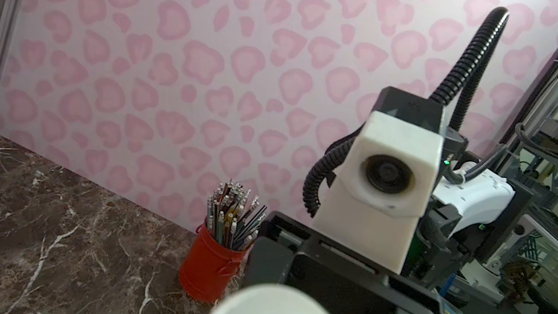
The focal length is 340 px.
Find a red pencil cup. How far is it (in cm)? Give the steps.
Pixel: (209, 268)
Opposite edges: (187, 256), (232, 277)
Size in pixels = √((232 − 187)² + (277 − 256)²) = 50 px
Actual size ≈ 8.5 cm
Distance = focal length × actual size / size in pixels = 340 × 8.5 / 50 = 57.8 cm
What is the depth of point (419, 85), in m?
0.706
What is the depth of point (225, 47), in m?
0.693
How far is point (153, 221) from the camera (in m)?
0.702
